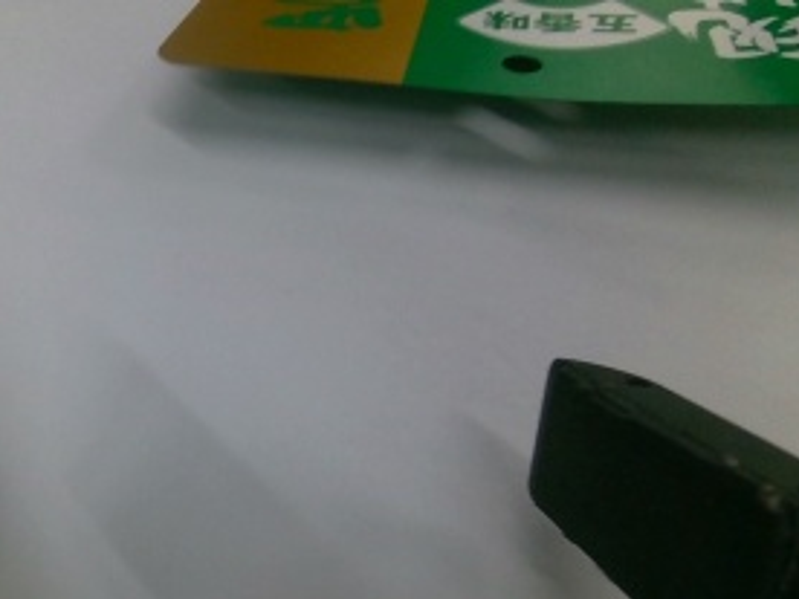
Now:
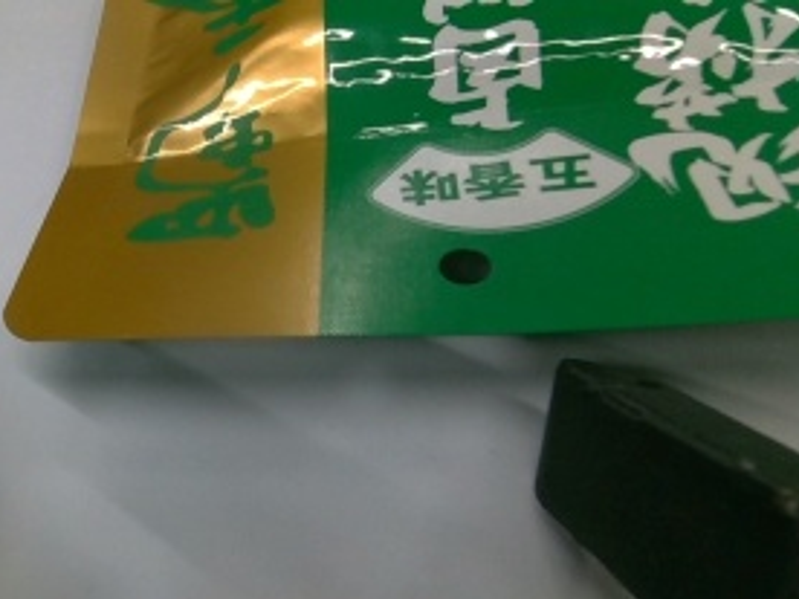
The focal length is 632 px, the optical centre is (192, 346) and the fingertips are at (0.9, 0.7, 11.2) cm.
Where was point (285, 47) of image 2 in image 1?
out of view
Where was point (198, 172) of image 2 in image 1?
out of view
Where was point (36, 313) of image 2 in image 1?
[187, 47]
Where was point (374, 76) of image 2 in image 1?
out of view
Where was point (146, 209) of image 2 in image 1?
[279, 10]
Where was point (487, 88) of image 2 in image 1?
out of view
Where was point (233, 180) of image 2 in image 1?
[351, 3]
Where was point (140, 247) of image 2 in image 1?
[271, 28]
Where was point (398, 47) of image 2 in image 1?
out of view
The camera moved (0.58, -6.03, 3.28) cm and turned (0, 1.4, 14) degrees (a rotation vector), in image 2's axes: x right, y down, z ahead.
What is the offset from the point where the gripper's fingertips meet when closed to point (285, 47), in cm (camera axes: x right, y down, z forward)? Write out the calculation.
Match in image 1: out of view, so can't triangulate
Depth ~ 13.6 cm
Right of the camera = (x - centre x) * depth / focal length = (285 - 192) * 13.6 / 632 = 2.0 cm
Down from the camera = (y - centre y) * depth / focal length = (47 - 346) * 13.6 / 632 = -6.4 cm
Offset = (right, down, depth) - fingertips = (2.0, -6.4, 13.6) - (0.9, 0.7, 11.2) = (1.1, -7.1, 2.4) cm
Between the fingers? no
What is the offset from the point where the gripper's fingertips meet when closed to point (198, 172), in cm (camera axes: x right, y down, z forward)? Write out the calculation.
Match in image 1: out of view, so can't triangulate
Depth ~ 13.2 cm
Right of the camera = (x - centre x) * depth / focal length = (198 - 192) * 13.2 / 632 = 0.1 cm
Down from the camera = (y - centre y) * depth / focal length = (172 - 346) * 13.2 / 632 = -3.6 cm
Offset = (right, down, depth) - fingertips = (0.1, -3.6, 13.2) - (0.9, 0.7, 11.2) = (-0.8, -4.3, 2.0) cm
Between the fingers? no
